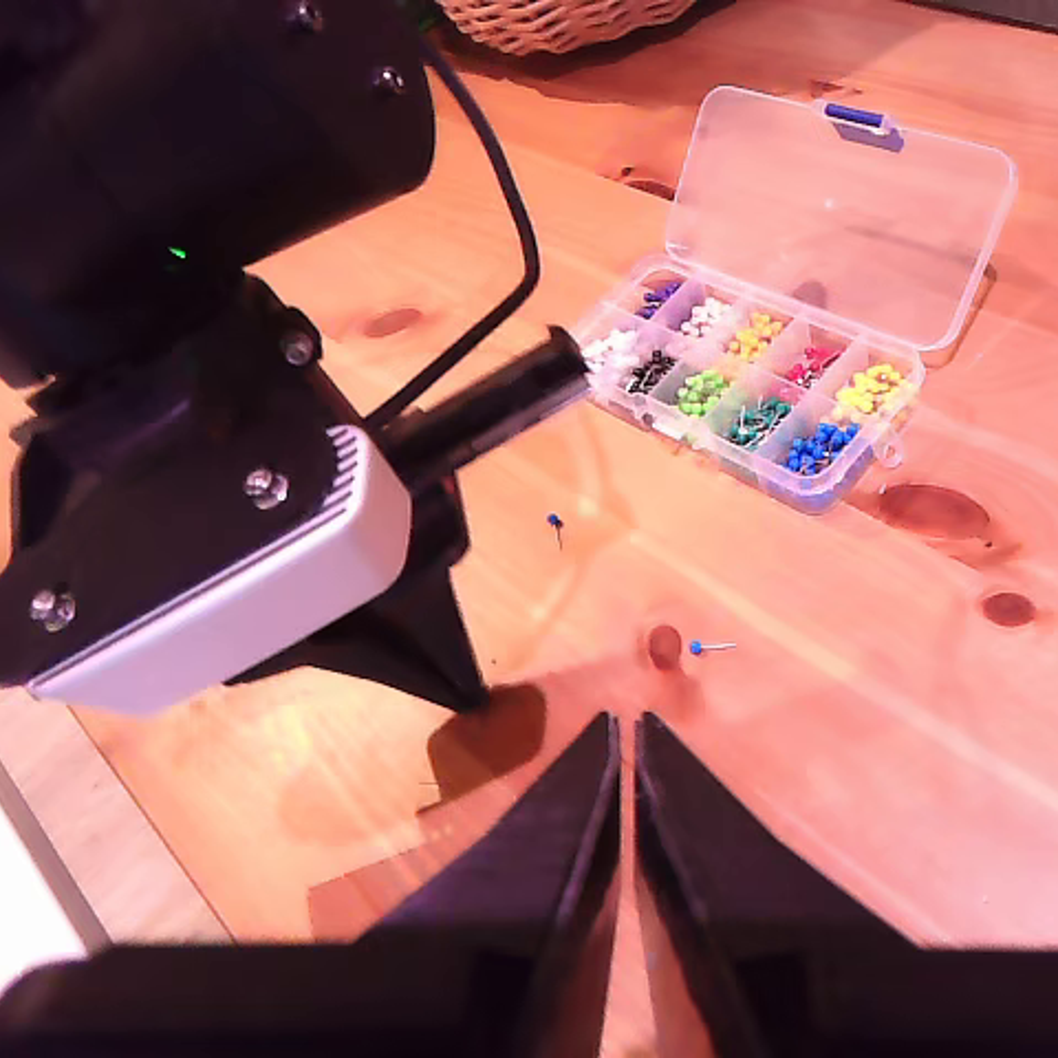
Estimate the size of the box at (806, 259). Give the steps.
Real size ≈ 13.2 cm
Edge pixels: (707, 452), (881, 115)
Apparent size = sqrt((881 - 707)^2 + (452 - 115)^2) = 379 px
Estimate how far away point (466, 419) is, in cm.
25.2
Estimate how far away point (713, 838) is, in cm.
9.5
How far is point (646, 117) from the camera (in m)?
0.49
